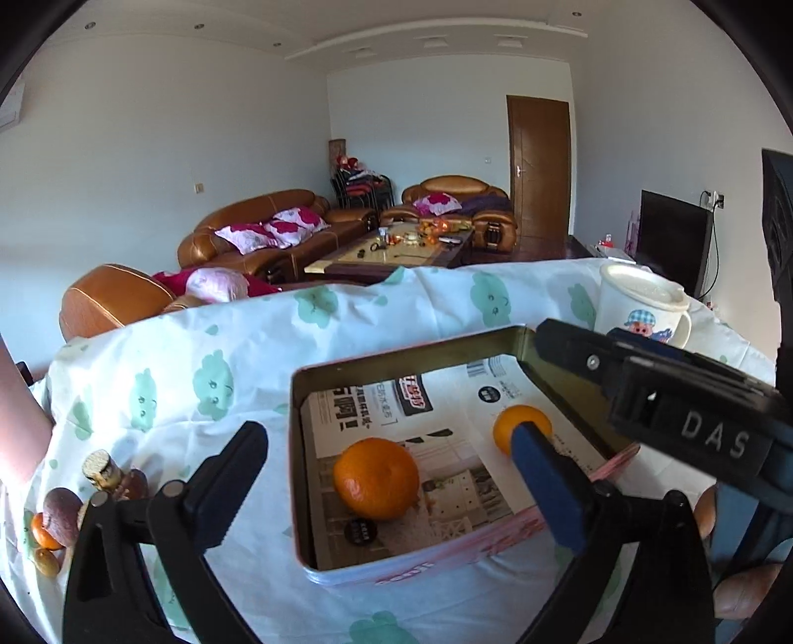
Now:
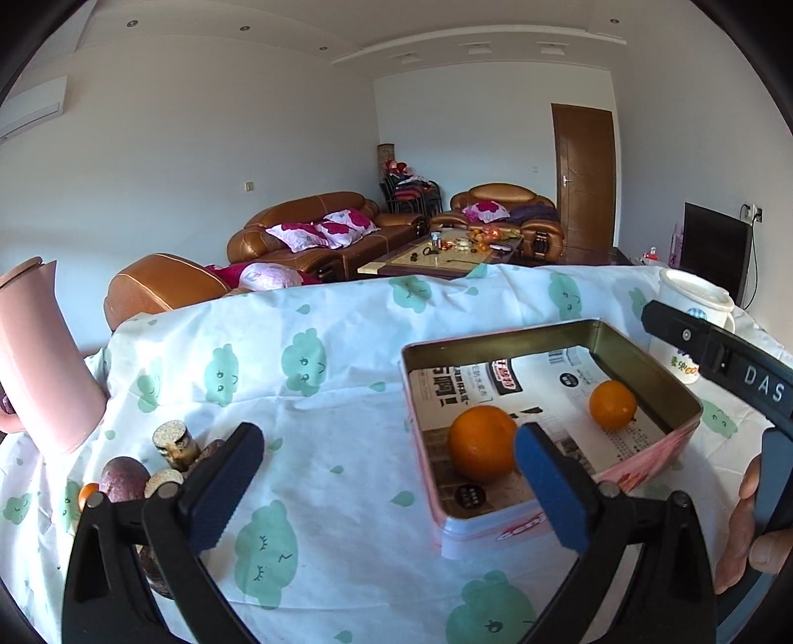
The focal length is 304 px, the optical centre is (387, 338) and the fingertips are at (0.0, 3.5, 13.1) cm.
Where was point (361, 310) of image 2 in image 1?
[266, 329]
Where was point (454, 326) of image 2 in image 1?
[361, 341]
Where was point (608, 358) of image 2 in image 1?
[539, 366]
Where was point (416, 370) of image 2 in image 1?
[315, 393]
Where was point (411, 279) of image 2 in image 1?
[321, 289]
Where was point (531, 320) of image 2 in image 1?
[448, 329]
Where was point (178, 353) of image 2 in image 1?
[105, 380]
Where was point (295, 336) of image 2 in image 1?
[203, 358]
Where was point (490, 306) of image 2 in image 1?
[401, 317]
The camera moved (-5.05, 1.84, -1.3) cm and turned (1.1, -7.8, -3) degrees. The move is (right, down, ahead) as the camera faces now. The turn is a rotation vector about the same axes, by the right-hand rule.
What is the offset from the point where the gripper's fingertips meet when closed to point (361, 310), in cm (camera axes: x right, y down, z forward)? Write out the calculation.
In image 1: (266, 329)
Lens distortion: too large to triangulate
Depth by eye ≈ 29.2 cm
Right of the camera = (x - centre x) · depth / focal length = (361 - 387) · 29.2 / 304 = -2.5 cm
Down from the camera = (y - centre y) · depth / focal length = (310 - 338) · 29.2 / 304 = -2.7 cm
From the fingertips = (right, down, depth) - fingertips = (-2.5, -2.7, 29.2) - (0.0, 3.5, 13.1) = (-2.5, -6.2, 16.1) cm
Would the fingertips close on that exact spot? no
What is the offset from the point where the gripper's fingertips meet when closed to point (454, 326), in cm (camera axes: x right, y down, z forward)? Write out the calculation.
In image 1: (361, 341)
Lens distortion: small
Without the rotation = (361, 341) rotated by (-1.1, 7.8, 3) degrees = (402, 347)
Parallax in x = 402 - 454 = -52 px
Pixels from centre = 402 - 387 = 15 px
Depth = (focal length · move right - pixels from centre · move ahead) / parallax = (304 · (-5.05) - 15 · (-1.3)) / (-52) = (-1535.2 - (-19.5)) / (-52) = -1515.7 / (-52) = 29.1 cm
Right of the camera = (x - centre x) · depth / focal length = (454 - 387) · 29.1 / 304 = 6.4 cm
Down from the camera = (y - centre y) · depth / focal length = (326 - 338) · 29.1 / 304 = -1.1 cm
From the fingertips = (right, down, depth) - fingertips = (6.4, -1.1, 29.1) - (0.0, 3.5, 13.1) = (6.4, -4.6, 16.0) cm
Would the fingertips close on that exact spot? no
